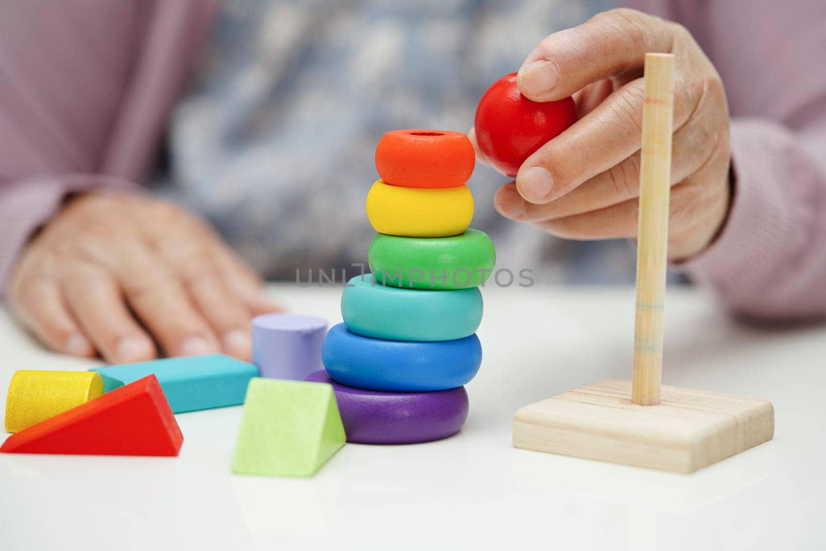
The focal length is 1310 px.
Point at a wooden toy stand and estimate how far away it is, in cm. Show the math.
Pixel: (642, 397)
Edge pixels: (642, 463), (662, 53)
Size in pixels = √((662 - 642)² + (463 - 53)²) = 410 px
True size ≈ 13.5 cm
Depth = focal length · true size / size in pixels = 1310 · 13.5 / 410 = 43.1 cm
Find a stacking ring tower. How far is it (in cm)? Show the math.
Pixel: (411, 298)
Edge pixels: (392, 442), (436, 132)
Size in pixels = √((436 - 392)² + (442 - 132)²) = 313 px
True size ≈ 10.4 cm
Depth = focal length · true size / size in pixels = 1310 · 10.4 / 313 = 43.5 cm
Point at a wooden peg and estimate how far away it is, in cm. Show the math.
Pixel: (653, 227)
Edge pixels: (646, 403), (661, 53)
Size in pixels = √((661 - 646)² + (403 - 53)²) = 350 px
True size ≈ 11.6 cm
Depth = focal length · true size / size in pixels = 1310 · 11.6 / 350 = 43.4 cm
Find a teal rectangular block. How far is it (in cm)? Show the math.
Pixel: (188, 380)
Edge pixels: (89, 370), (258, 375)
Size in pixels = √((258 - 89)² + (375 - 370)²) = 169 px
True size ≈ 6.1 cm
Depth = focal length · true size / size in pixels = 1310 · 6.1 / 169 = 47.3 cm
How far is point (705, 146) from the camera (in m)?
0.495
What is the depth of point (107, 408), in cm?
41.9
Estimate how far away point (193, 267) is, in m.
0.603
